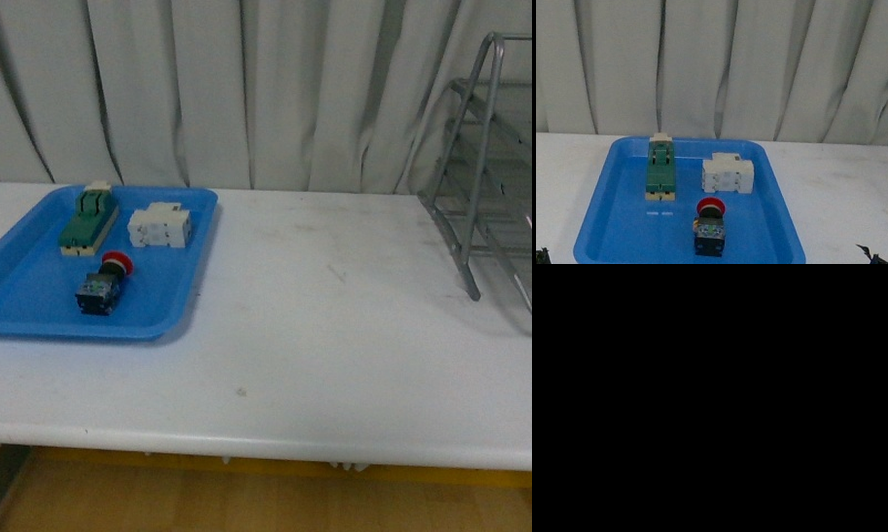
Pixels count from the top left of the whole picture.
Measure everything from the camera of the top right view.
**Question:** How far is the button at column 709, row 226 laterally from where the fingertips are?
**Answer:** It comes to 42 mm to the right.

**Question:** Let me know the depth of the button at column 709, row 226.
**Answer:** About 469 mm.

